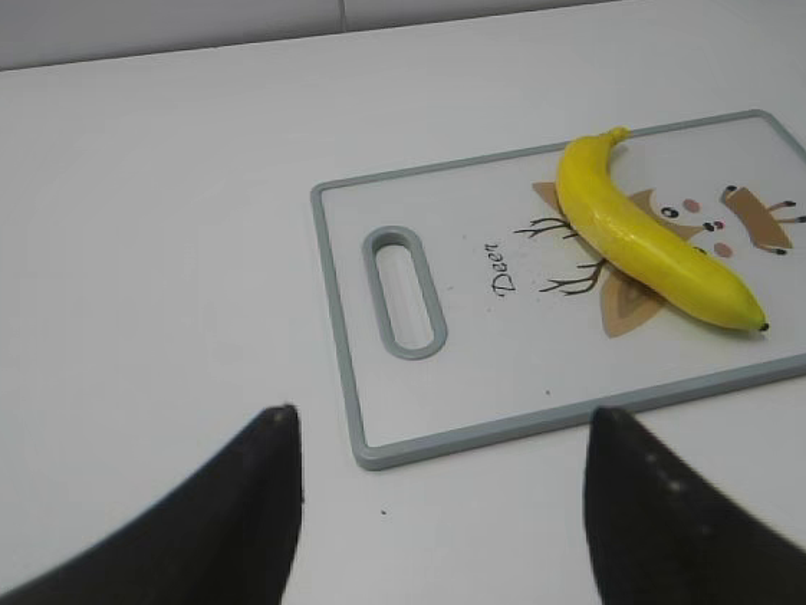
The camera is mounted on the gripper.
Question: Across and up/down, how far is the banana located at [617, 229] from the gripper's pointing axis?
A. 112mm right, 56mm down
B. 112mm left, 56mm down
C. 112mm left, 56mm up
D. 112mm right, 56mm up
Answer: A. 112mm right, 56mm down

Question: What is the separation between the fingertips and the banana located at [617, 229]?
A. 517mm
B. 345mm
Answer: B. 345mm

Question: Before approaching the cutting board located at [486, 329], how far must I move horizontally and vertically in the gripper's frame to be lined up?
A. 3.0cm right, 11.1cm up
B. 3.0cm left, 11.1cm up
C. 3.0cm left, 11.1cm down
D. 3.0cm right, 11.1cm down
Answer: D. 3.0cm right, 11.1cm down

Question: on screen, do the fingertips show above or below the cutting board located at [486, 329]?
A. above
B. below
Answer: B. below

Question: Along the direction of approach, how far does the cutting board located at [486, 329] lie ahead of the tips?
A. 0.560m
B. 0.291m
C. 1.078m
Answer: B. 0.291m

